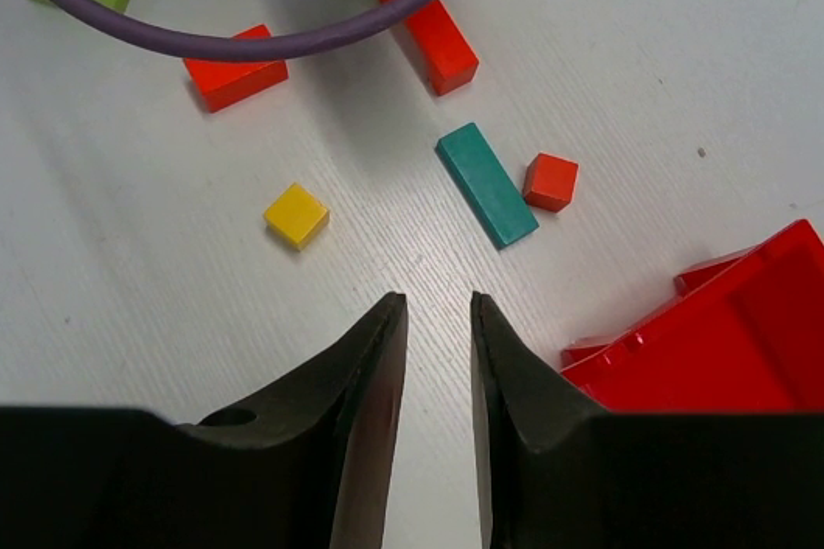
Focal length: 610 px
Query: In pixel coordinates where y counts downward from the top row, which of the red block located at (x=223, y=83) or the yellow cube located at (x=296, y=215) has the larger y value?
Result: The yellow cube.
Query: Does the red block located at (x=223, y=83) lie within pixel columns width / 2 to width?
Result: No.
